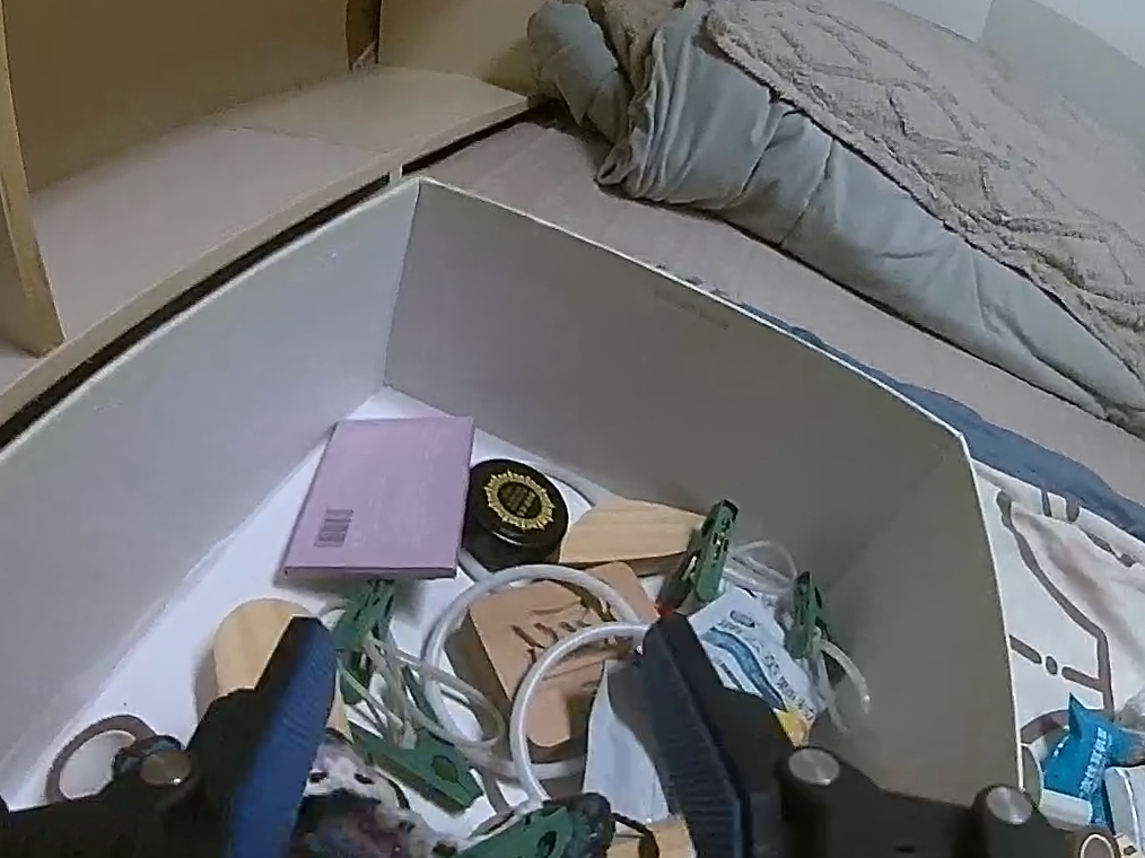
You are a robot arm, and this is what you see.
the lilac rectangular case_width	6 centimeters.
the green plastic spring clamp near [530, 848] observed depth	16 centimeters.
viewer distance to the white cardboard box	17 centimeters.
3D distance between the white cardboard box near [66, 593] and the lilac rectangular case near [385, 501]	13 centimeters.
